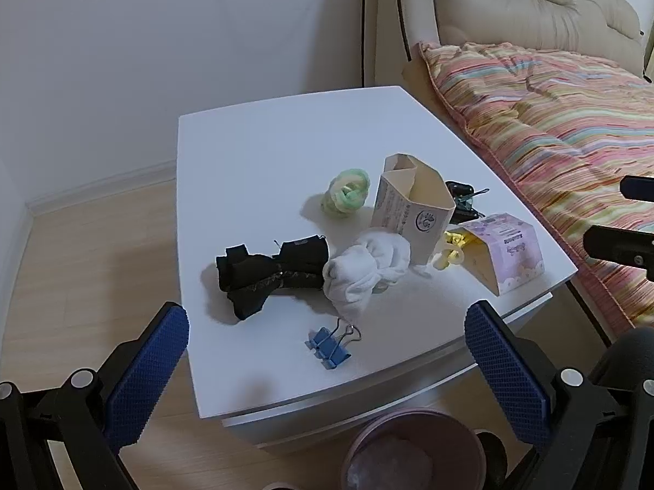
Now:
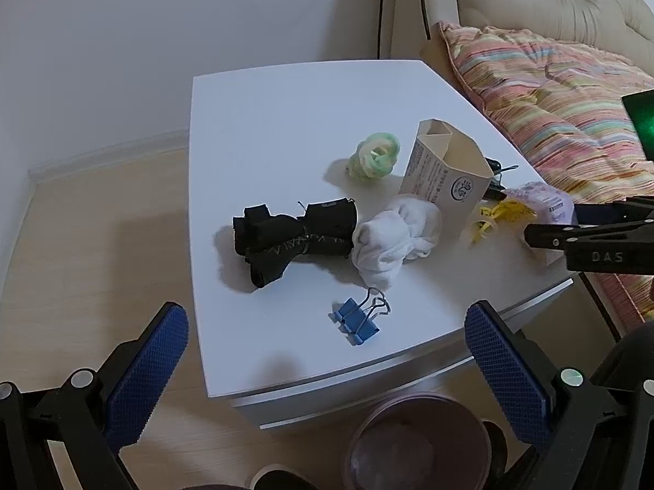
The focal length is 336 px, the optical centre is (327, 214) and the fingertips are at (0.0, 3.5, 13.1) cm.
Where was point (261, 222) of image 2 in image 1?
[239, 263]
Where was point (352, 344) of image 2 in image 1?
[327, 368]
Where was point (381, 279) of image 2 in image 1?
[352, 309]
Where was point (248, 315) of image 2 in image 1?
[233, 344]
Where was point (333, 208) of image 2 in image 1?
[304, 246]
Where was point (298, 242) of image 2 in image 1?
[274, 279]
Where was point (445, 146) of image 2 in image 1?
[410, 180]
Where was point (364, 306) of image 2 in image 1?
[335, 334]
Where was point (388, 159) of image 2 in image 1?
[360, 193]
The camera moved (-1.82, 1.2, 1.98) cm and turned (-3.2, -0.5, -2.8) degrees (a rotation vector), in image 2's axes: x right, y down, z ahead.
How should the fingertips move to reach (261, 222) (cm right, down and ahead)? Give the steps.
Match in image 1: (239, 263)
Lens distortion: too large to triangulate
Depth by eye ≈ 19.6 cm
Right of the camera = (x - centre x) × depth / focal length = (261 - 327) × 19.6 / 336 = -3.9 cm
Down from the camera = (y - centre y) × depth / focal length = (222 - 214) × 19.6 / 336 = 0.5 cm
Offset = (right, down, depth) - fingertips = (-3.9, 0.5, 19.6) - (0.0, 3.5, 13.1) = (-3.9, -3.0, 6.5) cm
Between the fingers? no
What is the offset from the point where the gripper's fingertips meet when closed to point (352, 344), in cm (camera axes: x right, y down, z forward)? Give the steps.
Match in image 1: (327, 368)
Lens distortion: too large to triangulate
Depth by eye ≈ 18.8 cm
Right of the camera ≈ 1.5 cm
Down from the camera ≈ 7.7 cm
Offset = (right, down, depth) - fingertips = (1.5, 7.7, 18.8) - (0.0, 3.5, 13.1) = (1.5, 4.2, 5.7) cm
Between the fingers? no
